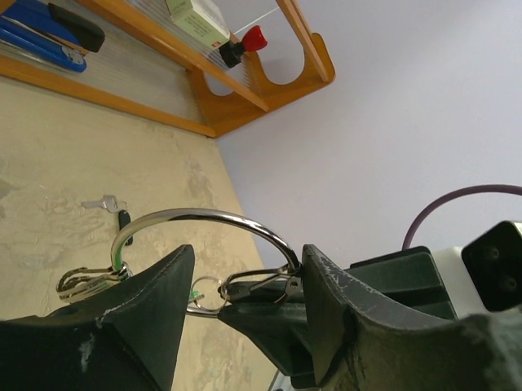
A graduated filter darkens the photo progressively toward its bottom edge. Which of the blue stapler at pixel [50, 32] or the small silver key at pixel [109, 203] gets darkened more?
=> the small silver key
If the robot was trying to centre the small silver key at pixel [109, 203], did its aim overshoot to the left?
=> no
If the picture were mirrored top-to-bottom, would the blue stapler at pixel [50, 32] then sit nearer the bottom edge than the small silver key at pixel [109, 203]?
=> yes
